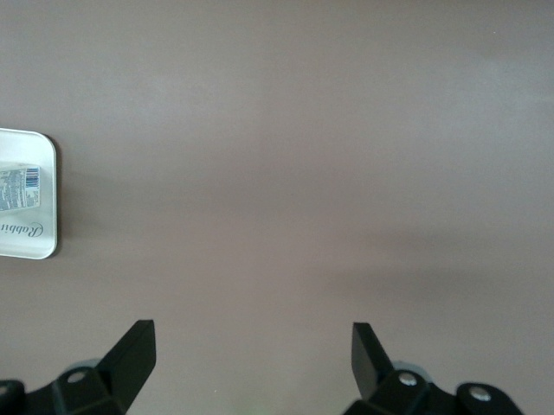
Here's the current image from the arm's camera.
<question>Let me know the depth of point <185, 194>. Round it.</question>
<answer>around 0.57 m</answer>
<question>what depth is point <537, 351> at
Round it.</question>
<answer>around 0.60 m</answer>
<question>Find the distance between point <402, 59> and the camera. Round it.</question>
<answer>around 0.52 m</answer>
